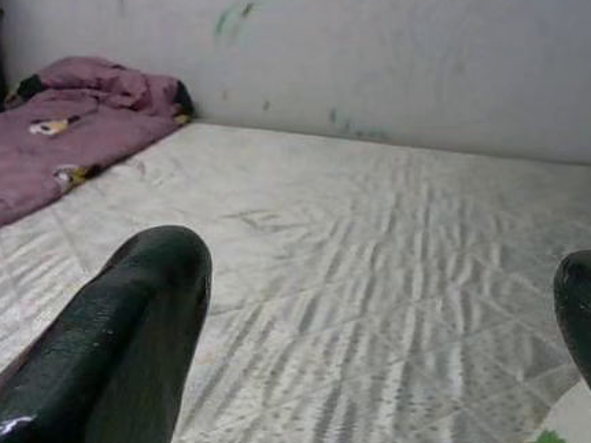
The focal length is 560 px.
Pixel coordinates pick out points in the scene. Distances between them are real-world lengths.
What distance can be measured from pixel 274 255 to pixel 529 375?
16.66 inches

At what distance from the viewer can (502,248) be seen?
923 mm

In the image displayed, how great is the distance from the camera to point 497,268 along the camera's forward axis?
86.7 cm

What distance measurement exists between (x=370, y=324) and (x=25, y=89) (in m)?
1.29

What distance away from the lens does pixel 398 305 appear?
770 mm

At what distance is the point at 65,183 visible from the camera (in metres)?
1.11

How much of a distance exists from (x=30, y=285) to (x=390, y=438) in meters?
0.55

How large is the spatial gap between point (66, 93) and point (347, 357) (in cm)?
121.0

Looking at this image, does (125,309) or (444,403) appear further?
(444,403)

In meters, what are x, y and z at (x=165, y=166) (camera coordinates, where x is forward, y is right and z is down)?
(1.248, -0.281, -0.119)

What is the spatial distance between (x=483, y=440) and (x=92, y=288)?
56.6cm

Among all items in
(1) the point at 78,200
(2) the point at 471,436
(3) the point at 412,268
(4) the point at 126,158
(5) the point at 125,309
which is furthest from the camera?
(4) the point at 126,158

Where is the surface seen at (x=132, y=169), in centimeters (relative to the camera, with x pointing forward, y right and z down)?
(122.9, -34.5, -11.1)

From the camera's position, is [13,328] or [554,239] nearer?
[13,328]

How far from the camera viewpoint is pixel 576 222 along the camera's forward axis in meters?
1.01

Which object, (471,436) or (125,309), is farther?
(471,436)

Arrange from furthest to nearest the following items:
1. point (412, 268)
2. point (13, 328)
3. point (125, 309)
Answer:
point (412, 268) → point (13, 328) → point (125, 309)

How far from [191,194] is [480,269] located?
568 millimetres

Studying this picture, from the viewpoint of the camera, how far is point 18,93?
1.59m

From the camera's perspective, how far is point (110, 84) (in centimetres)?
151.4

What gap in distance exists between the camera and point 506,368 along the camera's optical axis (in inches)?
25.69

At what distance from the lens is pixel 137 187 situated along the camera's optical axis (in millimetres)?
1143

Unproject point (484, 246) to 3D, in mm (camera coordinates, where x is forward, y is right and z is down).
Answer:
(933, 326, 43)
